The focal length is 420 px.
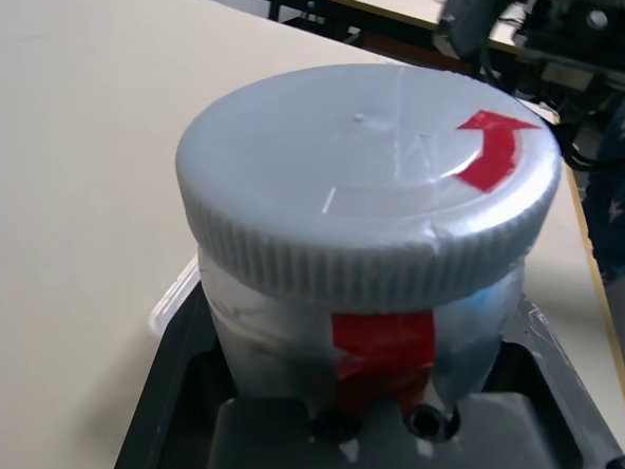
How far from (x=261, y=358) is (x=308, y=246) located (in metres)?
0.027

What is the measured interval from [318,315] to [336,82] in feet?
0.161

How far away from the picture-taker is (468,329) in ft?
0.214

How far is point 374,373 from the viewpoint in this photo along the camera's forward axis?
64 mm

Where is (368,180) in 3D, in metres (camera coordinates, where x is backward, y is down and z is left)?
(-0.060, -0.008, -0.008)

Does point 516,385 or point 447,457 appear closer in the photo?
point 447,457

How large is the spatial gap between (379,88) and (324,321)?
4.8cm

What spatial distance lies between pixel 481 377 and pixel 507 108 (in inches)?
1.95

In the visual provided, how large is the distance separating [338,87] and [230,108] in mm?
22

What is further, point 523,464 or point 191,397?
point 191,397

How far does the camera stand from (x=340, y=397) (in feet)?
0.222

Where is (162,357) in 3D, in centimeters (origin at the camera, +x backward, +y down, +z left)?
(-7.8, 2.3, 2.8)

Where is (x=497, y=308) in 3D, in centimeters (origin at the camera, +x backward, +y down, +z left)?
(-6.7, 1.2, -3.0)

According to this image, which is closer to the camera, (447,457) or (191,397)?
(447,457)

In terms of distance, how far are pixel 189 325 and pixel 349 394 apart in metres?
0.037

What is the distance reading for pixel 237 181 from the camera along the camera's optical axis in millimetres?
60

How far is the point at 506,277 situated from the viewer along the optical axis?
6.3 centimetres

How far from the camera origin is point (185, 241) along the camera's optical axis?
0.234 meters

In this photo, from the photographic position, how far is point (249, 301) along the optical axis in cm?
6.5

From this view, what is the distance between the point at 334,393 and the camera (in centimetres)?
6.7

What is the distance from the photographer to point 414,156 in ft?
0.210
